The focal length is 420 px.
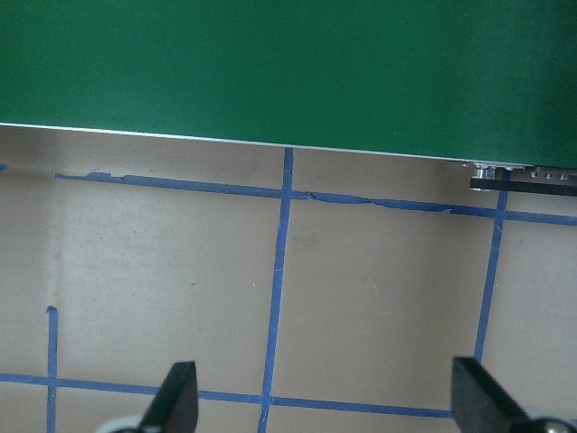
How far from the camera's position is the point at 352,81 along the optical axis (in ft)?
1.211

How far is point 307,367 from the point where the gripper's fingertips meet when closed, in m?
0.336

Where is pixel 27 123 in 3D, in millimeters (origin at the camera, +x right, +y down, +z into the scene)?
(-236, -80, 367)

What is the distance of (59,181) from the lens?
0.446 m

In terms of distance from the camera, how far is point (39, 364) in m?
0.470

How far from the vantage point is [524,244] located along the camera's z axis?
461 mm

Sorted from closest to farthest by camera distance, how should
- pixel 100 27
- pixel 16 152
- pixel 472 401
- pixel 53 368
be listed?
pixel 472 401 → pixel 100 27 → pixel 16 152 → pixel 53 368

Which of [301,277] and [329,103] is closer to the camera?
[329,103]

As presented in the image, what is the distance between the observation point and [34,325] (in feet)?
1.525

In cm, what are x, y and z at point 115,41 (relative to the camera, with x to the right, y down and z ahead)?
(-15.6, -15.1, 36.4)

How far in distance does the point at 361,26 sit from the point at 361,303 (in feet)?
0.932

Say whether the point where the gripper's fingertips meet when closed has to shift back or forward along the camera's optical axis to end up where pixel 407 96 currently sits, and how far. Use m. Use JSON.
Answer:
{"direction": "forward", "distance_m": 0.211}

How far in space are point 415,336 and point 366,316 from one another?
61mm

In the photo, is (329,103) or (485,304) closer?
(329,103)

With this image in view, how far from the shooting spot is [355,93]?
1.214 feet

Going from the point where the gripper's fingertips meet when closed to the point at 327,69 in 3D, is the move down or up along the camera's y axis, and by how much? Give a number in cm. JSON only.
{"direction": "up", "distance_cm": 18.8}

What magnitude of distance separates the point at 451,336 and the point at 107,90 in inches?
17.15

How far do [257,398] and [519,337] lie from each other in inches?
12.11

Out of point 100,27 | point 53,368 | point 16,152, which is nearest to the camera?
point 100,27

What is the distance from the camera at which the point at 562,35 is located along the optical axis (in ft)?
1.210

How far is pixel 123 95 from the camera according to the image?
0.368 metres

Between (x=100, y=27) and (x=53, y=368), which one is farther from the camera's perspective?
(x=53, y=368)

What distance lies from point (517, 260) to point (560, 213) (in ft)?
0.225

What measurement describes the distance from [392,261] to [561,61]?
246 millimetres

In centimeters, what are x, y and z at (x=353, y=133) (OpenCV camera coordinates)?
(5.3, -7.1, 37.2)

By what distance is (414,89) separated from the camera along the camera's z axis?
0.371 meters

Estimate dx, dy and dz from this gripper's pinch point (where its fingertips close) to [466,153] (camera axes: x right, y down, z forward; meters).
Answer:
(0.145, -0.114, 0.216)
